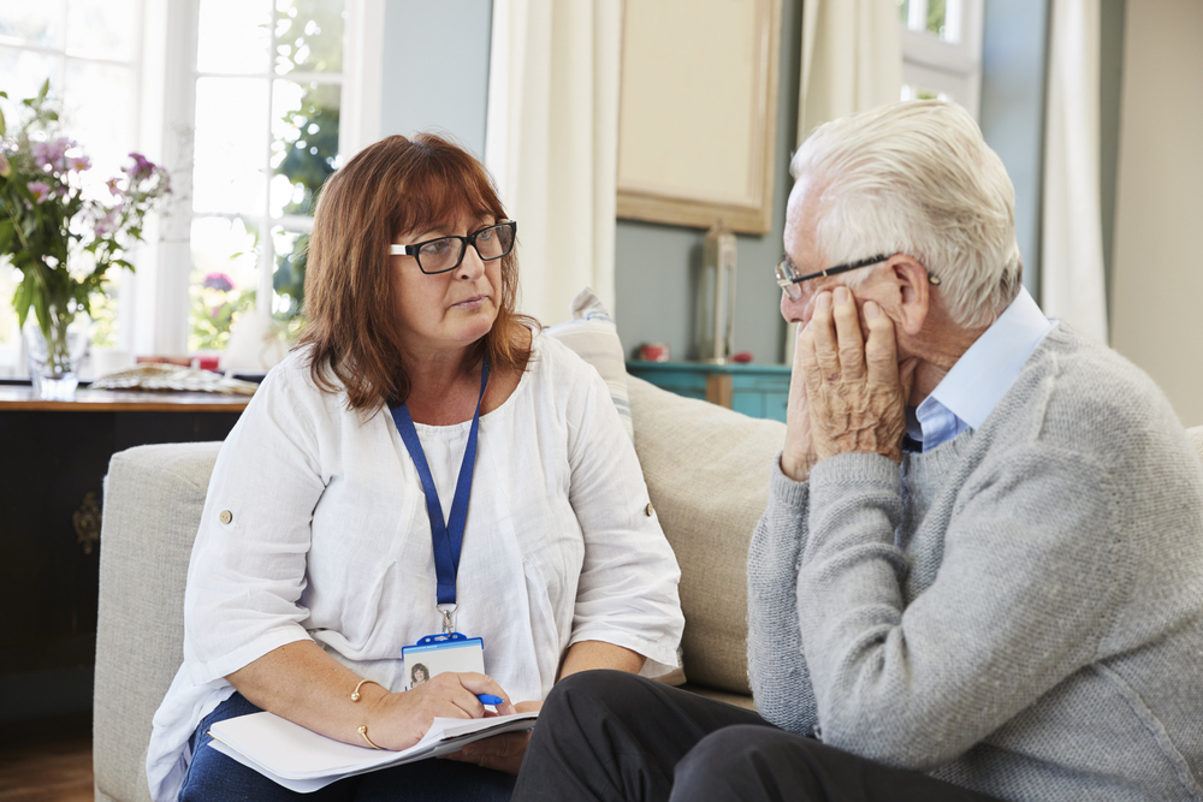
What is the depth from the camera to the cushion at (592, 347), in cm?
192.8
